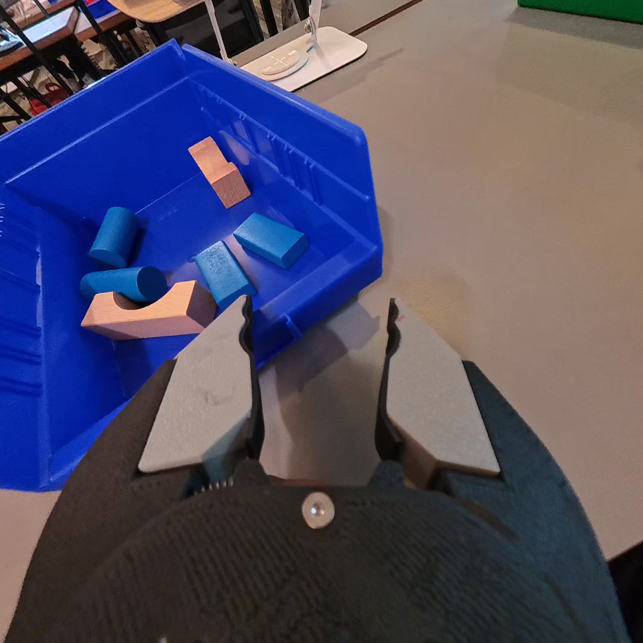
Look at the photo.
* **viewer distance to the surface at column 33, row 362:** 0.165 metres
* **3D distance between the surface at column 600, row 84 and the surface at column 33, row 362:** 0.486 metres
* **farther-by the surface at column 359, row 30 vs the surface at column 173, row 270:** 0.167 metres
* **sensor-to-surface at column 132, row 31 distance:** 2.843 metres
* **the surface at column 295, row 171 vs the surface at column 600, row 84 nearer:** the surface at column 295, row 171
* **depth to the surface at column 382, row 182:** 0.245 metres
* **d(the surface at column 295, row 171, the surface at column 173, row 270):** 0.151 metres
